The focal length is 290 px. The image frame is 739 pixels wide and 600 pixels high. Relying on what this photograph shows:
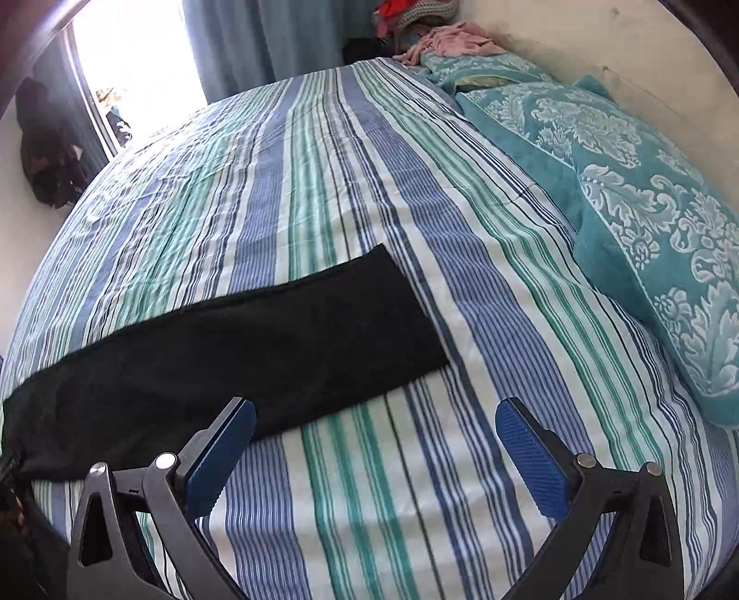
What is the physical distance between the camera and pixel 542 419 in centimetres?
16.0

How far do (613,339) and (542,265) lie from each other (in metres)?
0.098

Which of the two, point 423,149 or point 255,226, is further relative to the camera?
point 423,149

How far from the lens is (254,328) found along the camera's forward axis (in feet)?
0.740

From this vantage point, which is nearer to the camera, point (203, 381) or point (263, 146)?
point (203, 381)

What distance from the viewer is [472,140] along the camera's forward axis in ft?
1.198

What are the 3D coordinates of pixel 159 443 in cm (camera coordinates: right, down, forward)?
(-18.2, 10.7, 17.3)

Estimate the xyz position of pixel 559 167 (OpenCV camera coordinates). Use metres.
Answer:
(0.225, -0.182, 0.256)

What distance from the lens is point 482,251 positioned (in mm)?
247

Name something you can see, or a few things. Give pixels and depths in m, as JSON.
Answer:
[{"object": "striped sheet", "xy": [415, 462], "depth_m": 0.161}, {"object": "black pant leg", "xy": [259, 342], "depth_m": 0.219}]

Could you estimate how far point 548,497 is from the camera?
5.9 cm

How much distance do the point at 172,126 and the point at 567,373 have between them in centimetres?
151.8

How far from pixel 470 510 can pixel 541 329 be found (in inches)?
5.63

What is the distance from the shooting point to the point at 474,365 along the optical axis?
0.191 m

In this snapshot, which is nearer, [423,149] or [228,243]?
[228,243]

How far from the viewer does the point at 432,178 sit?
1.067 ft

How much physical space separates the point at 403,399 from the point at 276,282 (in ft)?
0.538

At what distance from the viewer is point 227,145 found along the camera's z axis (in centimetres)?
49.5
